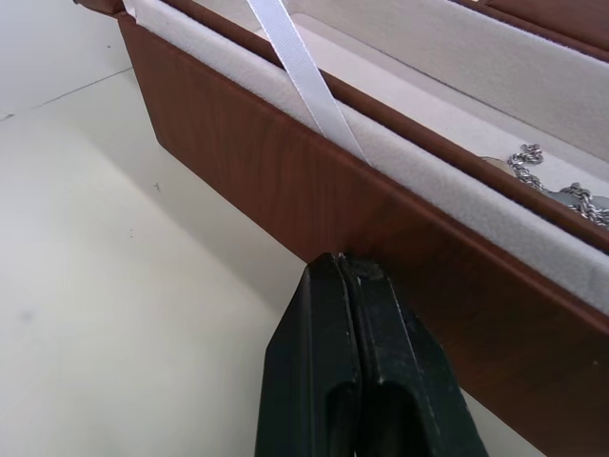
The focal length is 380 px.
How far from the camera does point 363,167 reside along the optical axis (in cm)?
7.5

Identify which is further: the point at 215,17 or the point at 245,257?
the point at 245,257

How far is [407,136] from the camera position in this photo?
72 millimetres

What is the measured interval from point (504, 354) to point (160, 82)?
0.113 metres

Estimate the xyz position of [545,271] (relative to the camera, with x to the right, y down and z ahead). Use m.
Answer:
(0.042, 0.008, 0.065)

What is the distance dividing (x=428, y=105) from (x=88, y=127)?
14.2 cm

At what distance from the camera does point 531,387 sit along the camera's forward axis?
7.9 cm

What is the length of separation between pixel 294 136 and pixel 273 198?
0.089ft

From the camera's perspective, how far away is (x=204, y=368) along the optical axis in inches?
4.02

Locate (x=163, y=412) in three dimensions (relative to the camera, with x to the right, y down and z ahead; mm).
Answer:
(-36, 47, 95)

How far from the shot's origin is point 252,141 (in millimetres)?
94

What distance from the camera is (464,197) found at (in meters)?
0.067

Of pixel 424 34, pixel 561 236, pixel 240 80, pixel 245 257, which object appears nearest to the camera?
pixel 561 236

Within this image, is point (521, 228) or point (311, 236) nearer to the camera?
point (521, 228)

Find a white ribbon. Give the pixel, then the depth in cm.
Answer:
(301, 82), 7.4 cm

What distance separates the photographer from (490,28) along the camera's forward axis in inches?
5.66

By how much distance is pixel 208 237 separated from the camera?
126mm
